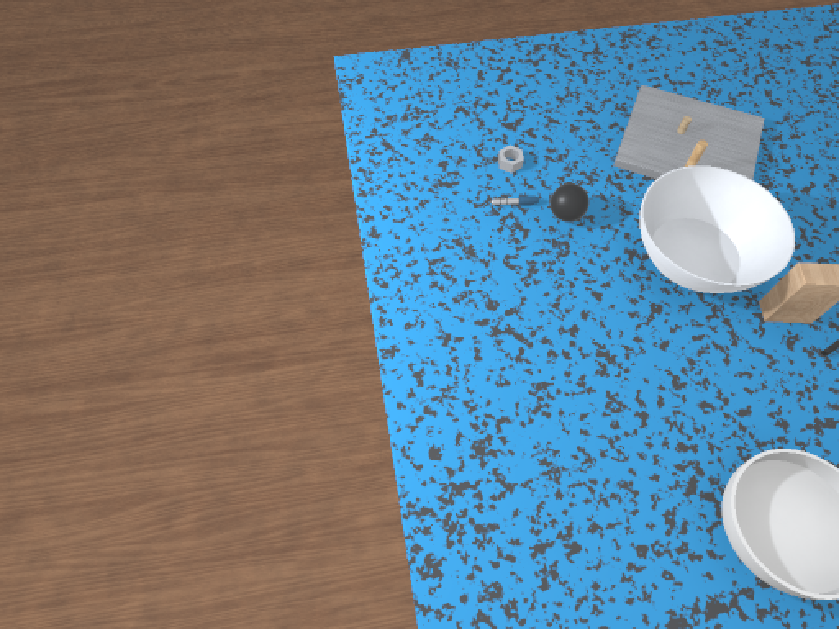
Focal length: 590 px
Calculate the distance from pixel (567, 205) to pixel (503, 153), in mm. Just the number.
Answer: 108
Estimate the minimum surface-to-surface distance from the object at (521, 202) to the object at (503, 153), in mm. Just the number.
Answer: 39
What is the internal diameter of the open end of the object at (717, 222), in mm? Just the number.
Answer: 138
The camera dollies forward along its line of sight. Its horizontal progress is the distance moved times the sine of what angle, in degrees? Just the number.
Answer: 29
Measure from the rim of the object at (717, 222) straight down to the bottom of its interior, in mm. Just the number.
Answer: 50
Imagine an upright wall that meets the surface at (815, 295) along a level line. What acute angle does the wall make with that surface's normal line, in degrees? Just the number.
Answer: 90
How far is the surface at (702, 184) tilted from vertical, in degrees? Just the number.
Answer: 22
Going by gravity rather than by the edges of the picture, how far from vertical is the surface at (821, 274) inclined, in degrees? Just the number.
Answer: 90
